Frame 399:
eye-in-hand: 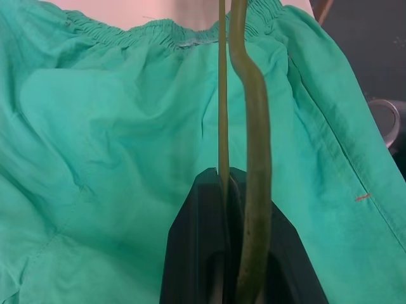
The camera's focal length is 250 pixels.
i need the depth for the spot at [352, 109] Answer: 175 millimetres
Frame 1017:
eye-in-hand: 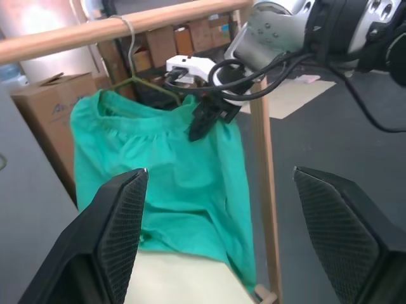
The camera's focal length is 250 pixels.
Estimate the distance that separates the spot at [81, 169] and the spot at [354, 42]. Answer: 424 millimetres
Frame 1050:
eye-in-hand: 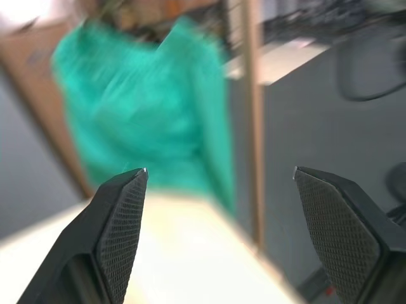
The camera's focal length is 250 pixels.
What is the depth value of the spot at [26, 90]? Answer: 876 millimetres
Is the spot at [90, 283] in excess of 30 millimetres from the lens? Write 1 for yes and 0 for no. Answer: 1
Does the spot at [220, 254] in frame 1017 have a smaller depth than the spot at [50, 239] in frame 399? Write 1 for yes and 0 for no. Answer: 0
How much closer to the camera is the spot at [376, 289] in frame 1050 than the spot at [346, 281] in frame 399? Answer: 80 millimetres
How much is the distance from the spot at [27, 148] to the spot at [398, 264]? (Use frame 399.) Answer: 250 millimetres
